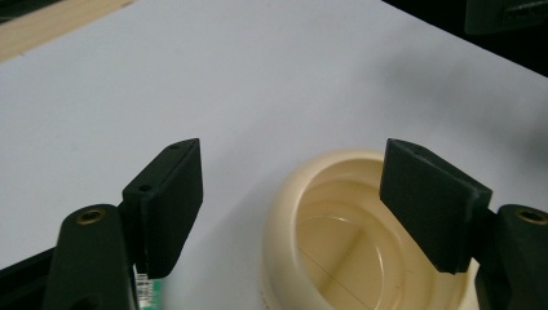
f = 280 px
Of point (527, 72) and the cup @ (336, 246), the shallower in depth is the cup @ (336, 246).
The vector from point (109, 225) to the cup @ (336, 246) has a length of 7.2 inches.
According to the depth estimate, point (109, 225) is 2.6 inches from the camera.
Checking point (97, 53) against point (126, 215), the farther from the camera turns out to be point (97, 53).
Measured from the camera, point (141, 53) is 12.3 inches away.
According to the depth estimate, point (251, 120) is 10.9 inches from the camera.
